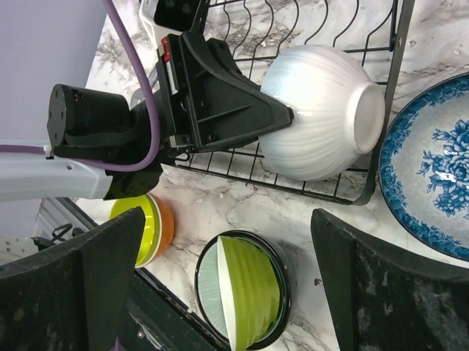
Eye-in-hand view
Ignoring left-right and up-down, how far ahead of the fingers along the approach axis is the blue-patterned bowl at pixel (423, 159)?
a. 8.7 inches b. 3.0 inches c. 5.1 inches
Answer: b
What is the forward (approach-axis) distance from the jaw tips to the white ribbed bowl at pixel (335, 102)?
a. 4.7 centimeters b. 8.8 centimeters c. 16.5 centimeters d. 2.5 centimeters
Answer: b
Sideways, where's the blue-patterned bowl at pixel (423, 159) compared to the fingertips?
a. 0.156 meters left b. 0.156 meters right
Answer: b
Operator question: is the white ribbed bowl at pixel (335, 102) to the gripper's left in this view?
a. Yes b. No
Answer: b
